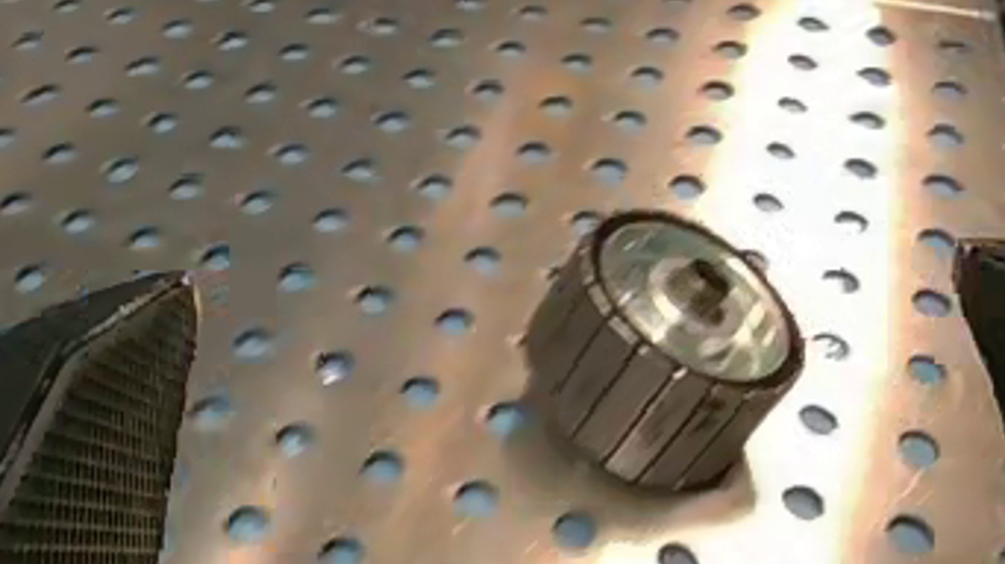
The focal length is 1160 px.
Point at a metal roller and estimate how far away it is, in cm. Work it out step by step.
Position in the image: (662, 342)
Opposite edges: (583, 451), (733, 248)
Span in pixels = √((733 − 583)² + (451 − 248)²) = 252 px
True span ≈ 4.1 cm
Depth = focal length × true span / span in pixels = 1160 × 4.1 / 252 = 18.9 cm
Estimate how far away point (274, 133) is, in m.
0.246
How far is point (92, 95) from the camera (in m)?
0.256
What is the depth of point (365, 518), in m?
0.179
